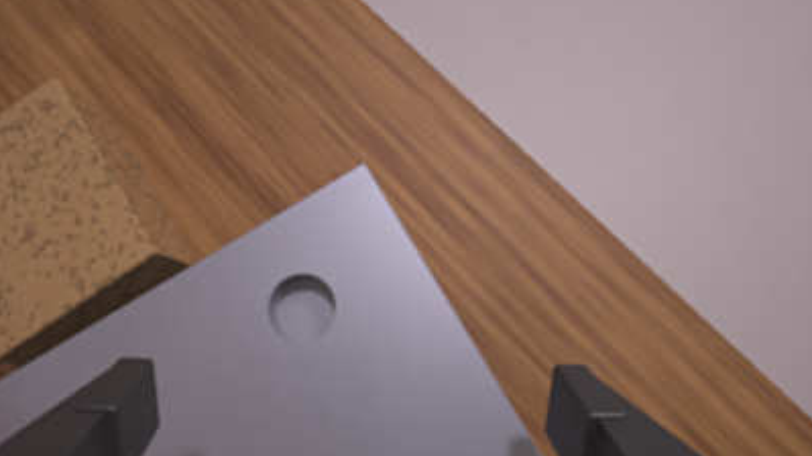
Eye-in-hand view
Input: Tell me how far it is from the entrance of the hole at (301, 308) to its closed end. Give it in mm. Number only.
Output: 10
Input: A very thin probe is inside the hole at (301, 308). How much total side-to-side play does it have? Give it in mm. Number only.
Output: 24
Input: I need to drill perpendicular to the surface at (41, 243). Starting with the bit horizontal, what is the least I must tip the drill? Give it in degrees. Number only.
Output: 90
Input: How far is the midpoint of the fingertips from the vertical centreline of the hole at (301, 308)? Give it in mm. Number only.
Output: 36
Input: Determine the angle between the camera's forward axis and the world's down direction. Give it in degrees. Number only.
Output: 13
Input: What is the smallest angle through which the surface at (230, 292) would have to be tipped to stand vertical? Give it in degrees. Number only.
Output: 90
